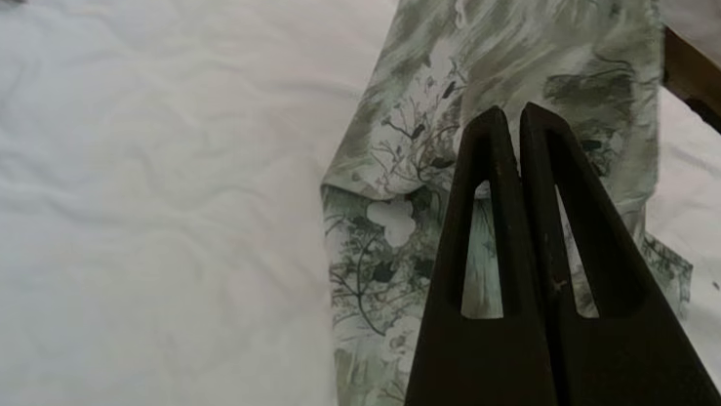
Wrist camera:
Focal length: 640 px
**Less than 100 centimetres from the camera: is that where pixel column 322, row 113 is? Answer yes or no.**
Yes.

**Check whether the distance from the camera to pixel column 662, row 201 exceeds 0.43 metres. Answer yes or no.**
Yes.

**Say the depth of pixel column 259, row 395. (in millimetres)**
That's 490 millimetres.

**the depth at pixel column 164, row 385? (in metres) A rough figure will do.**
About 0.50 metres from the camera.

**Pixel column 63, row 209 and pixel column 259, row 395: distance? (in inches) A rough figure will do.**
Roughly 9 inches in a straight line.

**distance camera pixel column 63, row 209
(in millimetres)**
568 millimetres, roughly.

